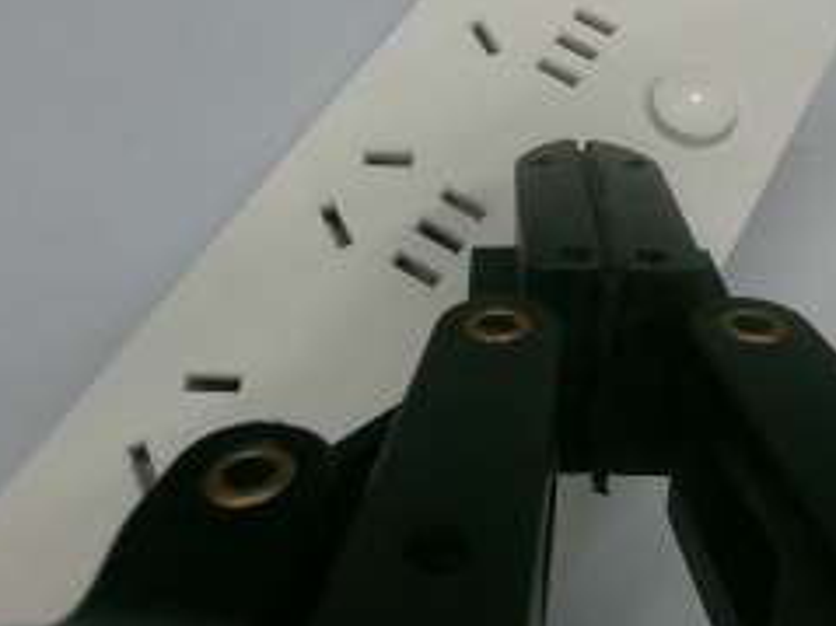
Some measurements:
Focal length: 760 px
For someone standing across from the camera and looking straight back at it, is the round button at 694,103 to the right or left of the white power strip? left
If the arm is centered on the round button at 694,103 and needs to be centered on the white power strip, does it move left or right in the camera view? left
